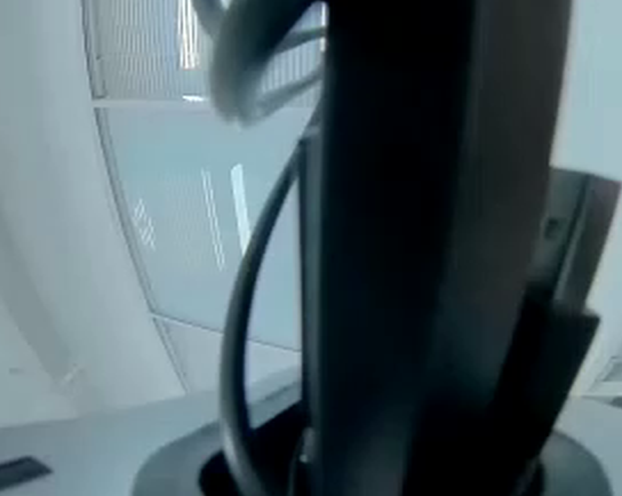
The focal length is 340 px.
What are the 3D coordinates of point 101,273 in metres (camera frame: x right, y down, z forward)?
(-1.078, 0.155, 1.744)

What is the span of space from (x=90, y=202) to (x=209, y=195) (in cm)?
67.4

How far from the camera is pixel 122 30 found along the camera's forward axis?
3.356 feet

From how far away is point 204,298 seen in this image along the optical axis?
1.58 meters

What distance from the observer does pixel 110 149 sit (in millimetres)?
1322

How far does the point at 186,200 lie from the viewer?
1312 mm

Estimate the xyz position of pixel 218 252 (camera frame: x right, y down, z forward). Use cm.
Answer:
(-36.5, 2.2, 139.4)

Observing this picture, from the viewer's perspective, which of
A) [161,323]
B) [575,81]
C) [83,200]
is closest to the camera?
[575,81]

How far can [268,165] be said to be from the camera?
3.645 feet

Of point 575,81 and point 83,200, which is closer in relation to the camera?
point 575,81

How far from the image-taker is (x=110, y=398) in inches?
105.01

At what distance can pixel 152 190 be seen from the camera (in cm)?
135.1

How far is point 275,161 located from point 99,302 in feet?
4.87

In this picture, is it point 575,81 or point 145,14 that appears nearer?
point 575,81

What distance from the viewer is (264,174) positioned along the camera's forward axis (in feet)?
3.73

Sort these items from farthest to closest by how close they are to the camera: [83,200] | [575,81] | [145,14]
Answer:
1. [83,200]
2. [145,14]
3. [575,81]

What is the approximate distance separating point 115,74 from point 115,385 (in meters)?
2.22

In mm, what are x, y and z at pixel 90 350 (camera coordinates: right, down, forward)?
(-1540, 745, 2323)

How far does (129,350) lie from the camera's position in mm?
2073

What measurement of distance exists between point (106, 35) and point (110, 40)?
0.092 ft

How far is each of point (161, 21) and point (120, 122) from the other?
1.437ft

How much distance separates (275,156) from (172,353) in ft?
4.49

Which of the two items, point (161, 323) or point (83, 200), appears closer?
point (83, 200)
